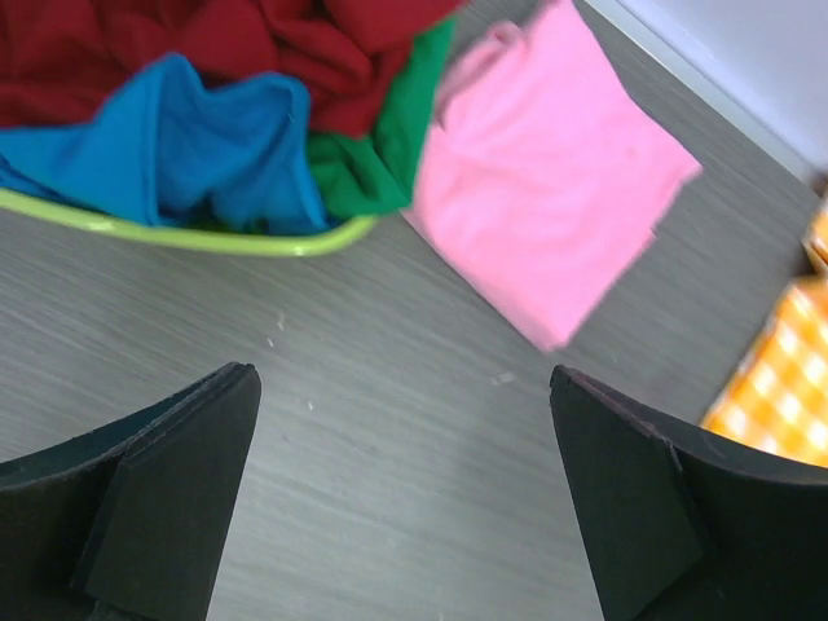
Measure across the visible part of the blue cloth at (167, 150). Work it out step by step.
Real size: about 8.6 cm
Endpoints: (162, 224), (174, 55)
Size in pixels = sqrt((174 - 162)^2 + (224 - 55)^2) = 169 px
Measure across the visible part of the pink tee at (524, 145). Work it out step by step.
Real size: about 21.1 cm
Endpoints: (449, 74), (638, 254)
Size in pixels = sqrt((638 - 449)^2 + (254 - 74)^2) = 261 px
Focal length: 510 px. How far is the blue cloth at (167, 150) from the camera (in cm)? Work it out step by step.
Depth = focal length * real size / size in pixels = 510 * 8.6 / 169 = 26.0 cm
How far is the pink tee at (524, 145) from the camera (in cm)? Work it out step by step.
Depth = focal length * real size / size in pixels = 510 * 21.1 / 261 = 41.2 cm
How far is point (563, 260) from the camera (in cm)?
39.5
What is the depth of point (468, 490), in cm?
41.9
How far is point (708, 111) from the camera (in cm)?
48.2
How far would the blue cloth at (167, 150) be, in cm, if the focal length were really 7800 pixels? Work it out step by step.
Depth = focal length * real size / size in pixels = 7800 * 8.6 / 169 = 396.9 cm
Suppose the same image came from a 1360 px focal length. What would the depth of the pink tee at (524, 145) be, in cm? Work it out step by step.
Depth = focal length * real size / size in pixels = 1360 * 21.1 / 261 = 109.9 cm
